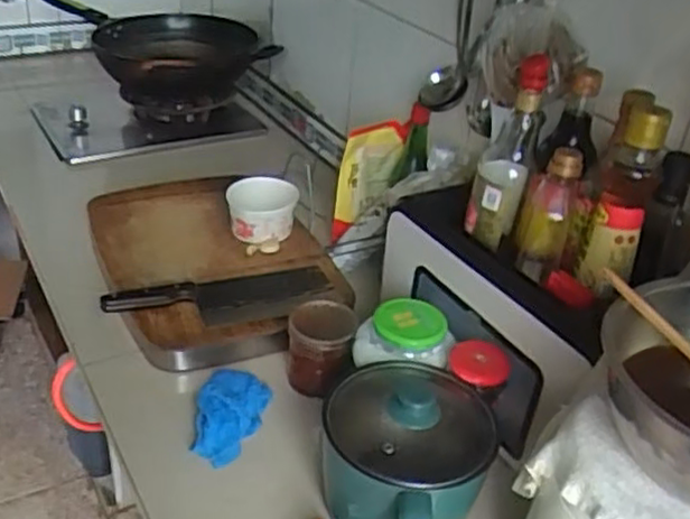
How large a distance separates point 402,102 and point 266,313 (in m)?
0.668

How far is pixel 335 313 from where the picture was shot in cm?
92.2

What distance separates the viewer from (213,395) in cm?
83.4

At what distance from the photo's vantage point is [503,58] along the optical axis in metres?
0.843

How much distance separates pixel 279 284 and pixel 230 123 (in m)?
0.605

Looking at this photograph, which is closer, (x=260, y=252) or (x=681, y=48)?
(x=681, y=48)

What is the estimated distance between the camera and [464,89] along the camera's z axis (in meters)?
1.072

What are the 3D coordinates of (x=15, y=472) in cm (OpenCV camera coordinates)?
(-75.1, 48.4, 168.7)

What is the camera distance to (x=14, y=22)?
5.594 feet

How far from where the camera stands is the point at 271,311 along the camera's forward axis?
3.215ft

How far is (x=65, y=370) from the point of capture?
119.9 centimetres

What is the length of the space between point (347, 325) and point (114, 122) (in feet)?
2.801

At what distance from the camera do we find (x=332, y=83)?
155.2 centimetres

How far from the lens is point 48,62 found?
5.988 ft

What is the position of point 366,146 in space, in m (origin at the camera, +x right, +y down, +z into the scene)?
(0.033, -0.174, 1.164)

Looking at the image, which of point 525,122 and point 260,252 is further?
point 260,252

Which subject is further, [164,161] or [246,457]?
[164,161]

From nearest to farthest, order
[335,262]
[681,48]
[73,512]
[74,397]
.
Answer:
[681,48] < [335,262] < [74,397] < [73,512]

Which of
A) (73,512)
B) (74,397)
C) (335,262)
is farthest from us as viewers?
(73,512)

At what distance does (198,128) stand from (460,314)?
85.8cm

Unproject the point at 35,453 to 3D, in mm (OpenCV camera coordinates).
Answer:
(-724, 453, 1734)

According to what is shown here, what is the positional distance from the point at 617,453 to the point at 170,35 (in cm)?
134.1

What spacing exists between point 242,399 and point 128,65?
0.789 m
